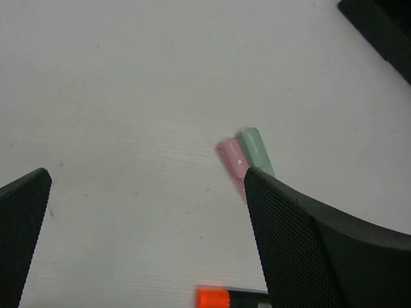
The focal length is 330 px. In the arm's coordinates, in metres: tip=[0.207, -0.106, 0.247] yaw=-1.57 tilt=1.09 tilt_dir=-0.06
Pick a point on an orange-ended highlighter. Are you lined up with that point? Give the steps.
Orange-ended highlighter: pixel (223, 301)
Going straight down, the gripper lands at: (127, 209)
Offset right in the image ~ 0.105 m
Offset up in the image ~ -0.099 m
Image right, in the arm's axes = (cos(yaw), sin(yaw)) = (cos(-1.57), sin(-1.57)) = (0.001, -1.000)
Image up, in the arm's axes = (-sin(yaw), cos(yaw)) = (1.000, 0.001)
Move = offset right * image right + offset up * image up = 0.105 * (0.001, -1.000) + (-0.099) * (1.000, 0.001) = (-0.099, -0.105) m
New position = tip + move = (0.207, -0.106) + (-0.099, -0.105) = (0.108, -0.211) m
Distance to move = sqrt((-0.099)**2 + (-0.105)**2) = 0.144 m
Lined up (within 0.02 m)? 0.144 >= 0.02, so no
